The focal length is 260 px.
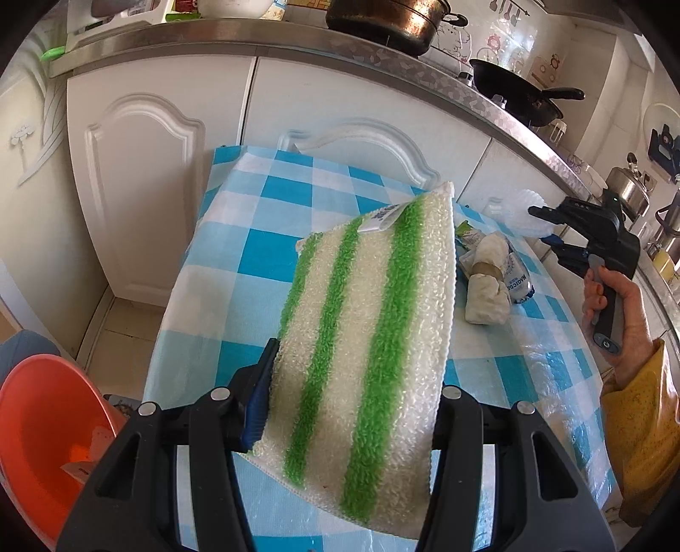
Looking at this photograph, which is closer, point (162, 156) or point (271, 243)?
point (271, 243)

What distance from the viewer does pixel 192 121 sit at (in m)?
0.307

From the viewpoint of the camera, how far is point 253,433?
6.9 cm

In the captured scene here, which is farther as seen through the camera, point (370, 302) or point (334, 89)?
point (334, 89)

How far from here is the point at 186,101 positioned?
0.923 ft

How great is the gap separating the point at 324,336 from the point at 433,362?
0.043 meters

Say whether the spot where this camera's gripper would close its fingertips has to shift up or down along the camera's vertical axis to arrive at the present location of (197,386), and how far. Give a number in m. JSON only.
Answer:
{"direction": "down", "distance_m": 0.024}

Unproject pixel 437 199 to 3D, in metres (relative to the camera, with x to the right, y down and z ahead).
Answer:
(0.041, -0.032, 0.097)

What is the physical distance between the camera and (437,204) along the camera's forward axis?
0.316ft

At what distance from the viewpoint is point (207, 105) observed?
294mm

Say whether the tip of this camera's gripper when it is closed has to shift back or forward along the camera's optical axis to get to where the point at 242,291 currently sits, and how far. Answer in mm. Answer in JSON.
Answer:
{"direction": "forward", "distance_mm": 40}

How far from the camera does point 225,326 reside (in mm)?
149

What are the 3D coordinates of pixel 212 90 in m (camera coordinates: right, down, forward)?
(-0.182, -0.276, 0.279)

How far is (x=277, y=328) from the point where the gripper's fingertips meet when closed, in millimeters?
48

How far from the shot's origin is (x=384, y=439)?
0.063 metres

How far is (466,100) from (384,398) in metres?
0.420

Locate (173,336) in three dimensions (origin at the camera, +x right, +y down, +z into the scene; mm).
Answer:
(-98, 35, 131)

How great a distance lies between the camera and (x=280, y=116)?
33.0 cm

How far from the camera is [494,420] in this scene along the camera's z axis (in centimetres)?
6.3

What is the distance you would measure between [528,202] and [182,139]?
0.537 meters

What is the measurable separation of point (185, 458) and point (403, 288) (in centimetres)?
12.8

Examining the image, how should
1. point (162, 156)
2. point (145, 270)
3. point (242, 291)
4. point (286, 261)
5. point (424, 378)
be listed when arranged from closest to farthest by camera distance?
point (424, 378) → point (242, 291) → point (286, 261) → point (162, 156) → point (145, 270)

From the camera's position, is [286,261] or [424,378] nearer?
[424,378]

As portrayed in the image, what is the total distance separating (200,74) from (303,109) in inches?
6.82

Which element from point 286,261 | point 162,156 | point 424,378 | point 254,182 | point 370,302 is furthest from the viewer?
point 162,156

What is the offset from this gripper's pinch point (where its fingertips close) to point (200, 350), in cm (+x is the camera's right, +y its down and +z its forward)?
(-7.8, 0.8, 0.2)

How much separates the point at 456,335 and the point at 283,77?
1.271 ft
